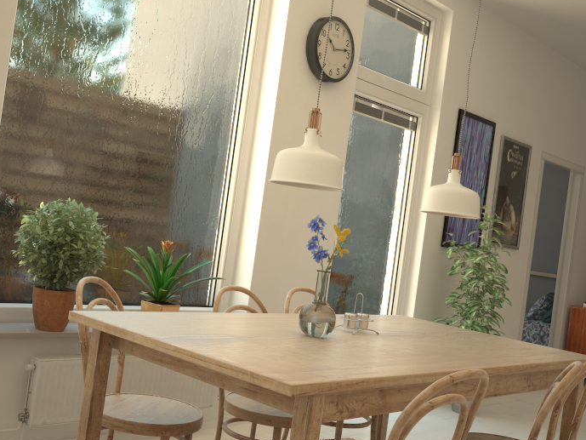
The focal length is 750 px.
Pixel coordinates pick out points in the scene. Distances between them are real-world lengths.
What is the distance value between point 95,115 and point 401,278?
2655 millimetres

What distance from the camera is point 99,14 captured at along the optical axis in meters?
3.39

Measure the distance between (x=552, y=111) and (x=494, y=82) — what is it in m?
1.08

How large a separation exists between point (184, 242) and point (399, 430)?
2.40 metres

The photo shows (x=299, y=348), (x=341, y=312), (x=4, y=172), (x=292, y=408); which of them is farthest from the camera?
(x=341, y=312)

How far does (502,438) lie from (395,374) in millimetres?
1162

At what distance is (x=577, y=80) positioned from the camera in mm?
7013

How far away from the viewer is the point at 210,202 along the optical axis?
4018 millimetres

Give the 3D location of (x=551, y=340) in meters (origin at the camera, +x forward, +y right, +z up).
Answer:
(7.29, 2.43, -1.14)

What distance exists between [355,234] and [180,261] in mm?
1675

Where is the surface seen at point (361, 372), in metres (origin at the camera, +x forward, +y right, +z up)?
(1.90, 0.17, -0.38)

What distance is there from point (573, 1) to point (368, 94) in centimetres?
168

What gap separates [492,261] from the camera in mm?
5211

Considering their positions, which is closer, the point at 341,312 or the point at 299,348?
the point at 299,348

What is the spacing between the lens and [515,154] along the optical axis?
244 inches

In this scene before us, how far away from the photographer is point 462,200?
2837 millimetres

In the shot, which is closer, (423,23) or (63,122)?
(63,122)

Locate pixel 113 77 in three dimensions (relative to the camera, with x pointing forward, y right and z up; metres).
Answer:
(3.48, -0.84, 0.67)

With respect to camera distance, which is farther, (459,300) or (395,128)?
(459,300)

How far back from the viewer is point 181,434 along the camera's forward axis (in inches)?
95.3

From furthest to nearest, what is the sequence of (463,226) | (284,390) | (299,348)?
(463,226) → (299,348) → (284,390)

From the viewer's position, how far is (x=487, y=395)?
7.76ft

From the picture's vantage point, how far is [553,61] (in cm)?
659
